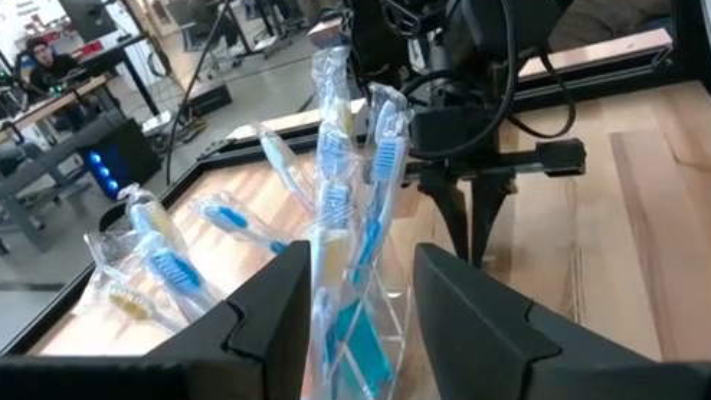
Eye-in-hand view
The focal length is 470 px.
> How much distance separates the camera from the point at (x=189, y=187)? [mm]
811
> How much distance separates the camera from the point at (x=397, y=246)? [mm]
478
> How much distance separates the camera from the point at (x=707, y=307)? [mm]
318
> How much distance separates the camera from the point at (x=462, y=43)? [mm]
342
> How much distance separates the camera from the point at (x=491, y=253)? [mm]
424
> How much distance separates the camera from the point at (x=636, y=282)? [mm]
350
